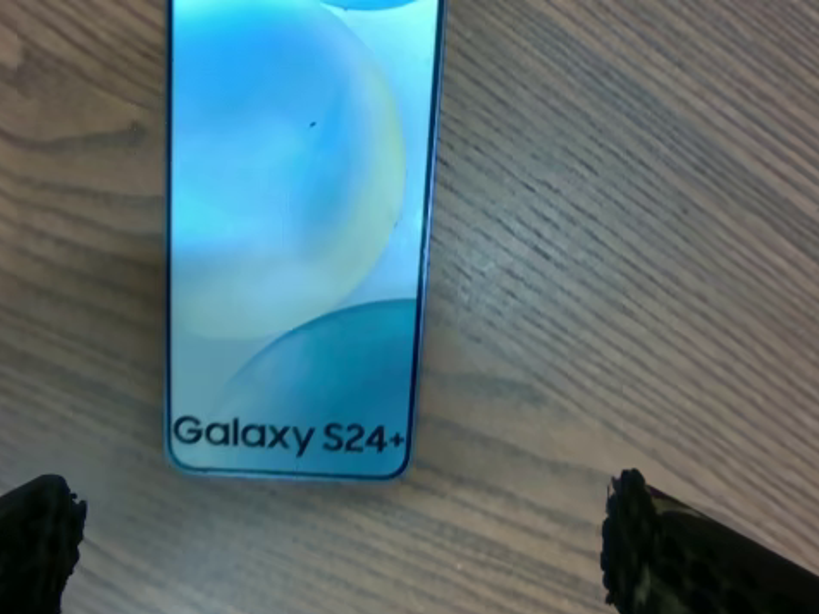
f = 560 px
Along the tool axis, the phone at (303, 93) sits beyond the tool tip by ten centimetres.
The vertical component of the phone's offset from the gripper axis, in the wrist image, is six centimetres up.
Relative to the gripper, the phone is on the left.
